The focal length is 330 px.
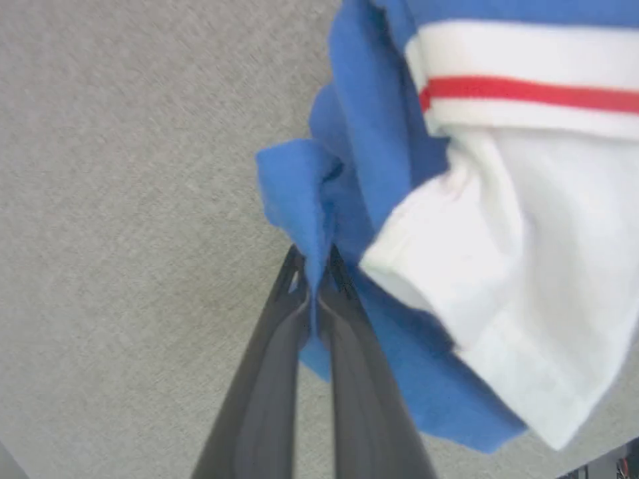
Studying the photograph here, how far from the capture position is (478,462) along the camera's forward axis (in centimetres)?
15.6

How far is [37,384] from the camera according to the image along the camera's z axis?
18.8cm

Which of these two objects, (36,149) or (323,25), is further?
(36,149)

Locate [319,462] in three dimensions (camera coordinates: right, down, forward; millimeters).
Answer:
(0, 114, 167)

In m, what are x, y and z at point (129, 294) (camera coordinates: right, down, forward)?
(-0.097, 0.028, 0.159)

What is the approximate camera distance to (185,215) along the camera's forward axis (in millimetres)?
144

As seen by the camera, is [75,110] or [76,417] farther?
[76,417]

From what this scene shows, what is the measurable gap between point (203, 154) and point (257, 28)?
5.4cm

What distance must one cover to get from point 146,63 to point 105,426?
0.20 metres

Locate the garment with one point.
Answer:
(301, 193)

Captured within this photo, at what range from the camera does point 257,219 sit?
0.14m

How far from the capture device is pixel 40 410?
0.634ft

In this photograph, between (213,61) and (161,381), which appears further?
(161,381)

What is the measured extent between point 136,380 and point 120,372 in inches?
0.41

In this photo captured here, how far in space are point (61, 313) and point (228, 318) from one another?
0.10 meters

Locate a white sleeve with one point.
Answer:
[548, 225]

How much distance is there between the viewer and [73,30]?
0.441 feet

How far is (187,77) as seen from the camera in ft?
0.43

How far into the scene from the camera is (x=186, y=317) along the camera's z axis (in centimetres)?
15.7
